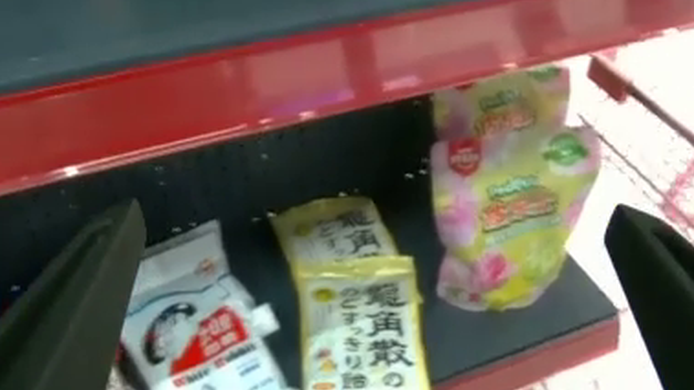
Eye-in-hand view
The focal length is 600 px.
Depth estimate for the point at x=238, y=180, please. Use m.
0.705 metres.
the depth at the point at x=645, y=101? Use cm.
61.8 centimetres.
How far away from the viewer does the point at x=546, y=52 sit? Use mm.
342 millimetres.
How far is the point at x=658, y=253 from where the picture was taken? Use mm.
110 millimetres.
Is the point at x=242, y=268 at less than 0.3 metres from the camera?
No.
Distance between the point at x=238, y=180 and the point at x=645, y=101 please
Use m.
0.440 metres.
